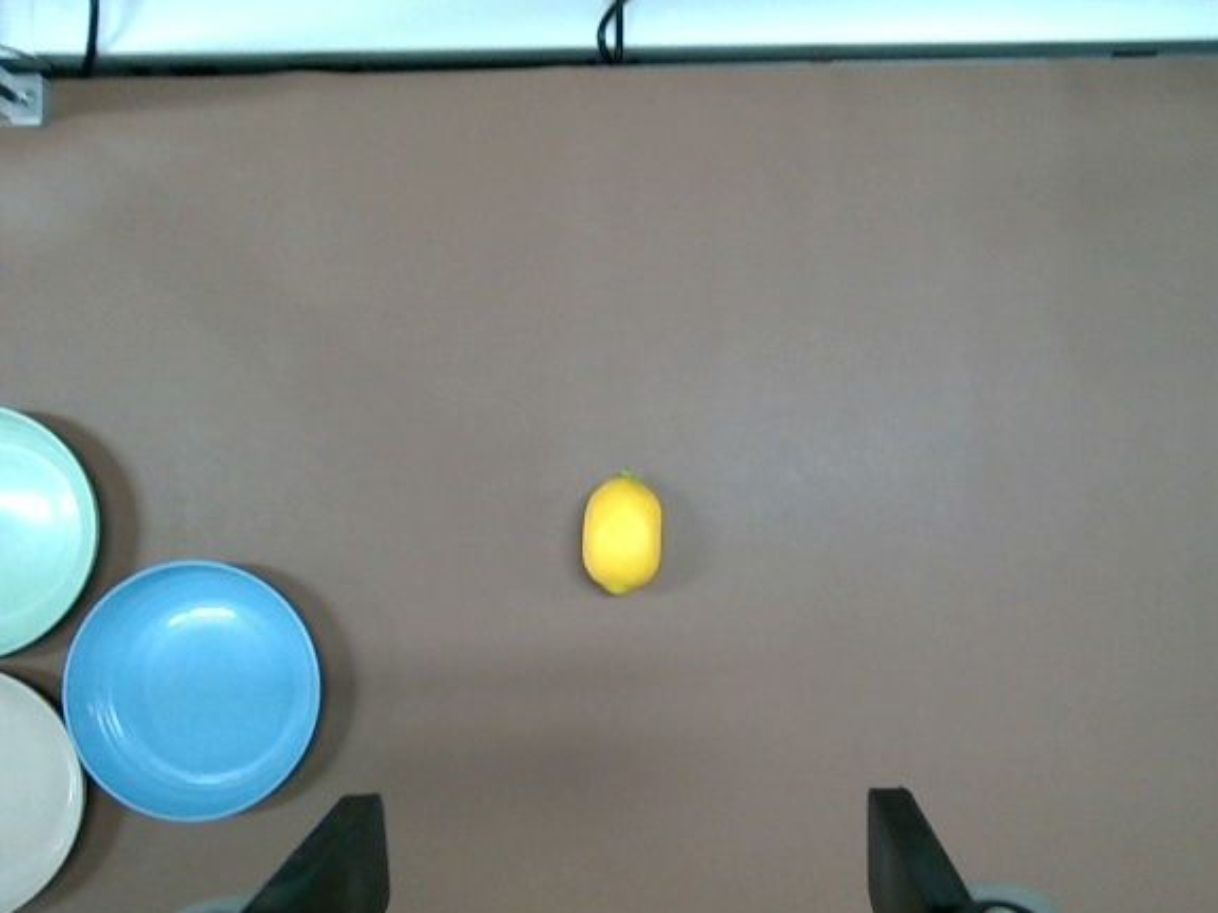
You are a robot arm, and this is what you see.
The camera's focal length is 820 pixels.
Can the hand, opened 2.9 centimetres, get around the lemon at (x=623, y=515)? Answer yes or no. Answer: no
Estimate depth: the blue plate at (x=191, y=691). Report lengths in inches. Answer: Depth: 25.0 inches.
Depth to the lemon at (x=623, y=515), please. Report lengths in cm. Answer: 59.4 centimetres.
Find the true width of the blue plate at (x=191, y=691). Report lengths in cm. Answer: That'd be about 19.2 centimetres.
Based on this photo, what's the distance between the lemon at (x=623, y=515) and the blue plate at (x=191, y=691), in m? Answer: The distance is about 0.370 metres.
